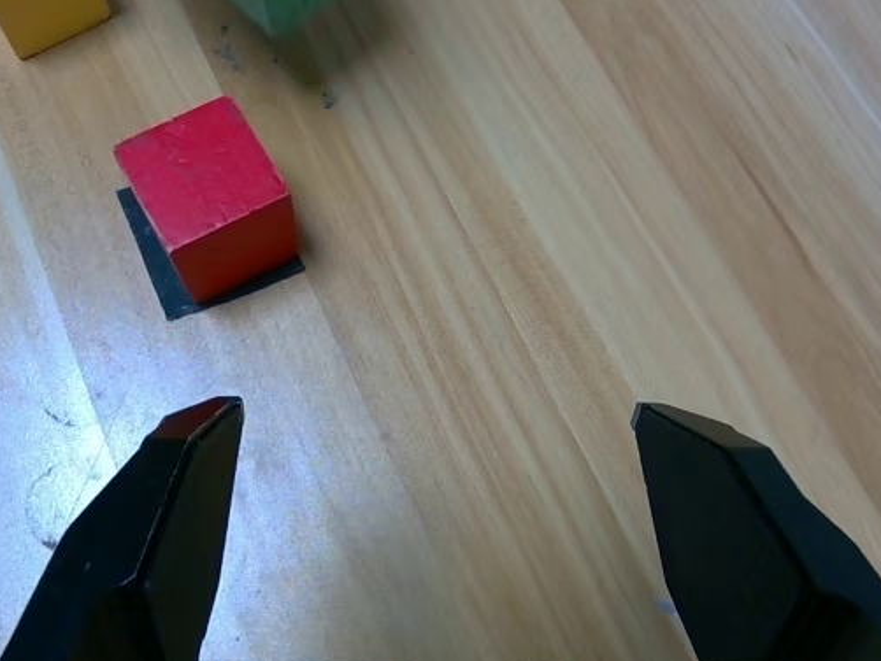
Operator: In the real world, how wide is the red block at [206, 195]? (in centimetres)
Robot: around 4.0 cm
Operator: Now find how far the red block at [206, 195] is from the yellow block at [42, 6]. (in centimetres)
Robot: around 11.4 cm
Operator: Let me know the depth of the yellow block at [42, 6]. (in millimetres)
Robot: around 244 mm
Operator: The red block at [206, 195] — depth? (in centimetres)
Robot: around 20.1 cm
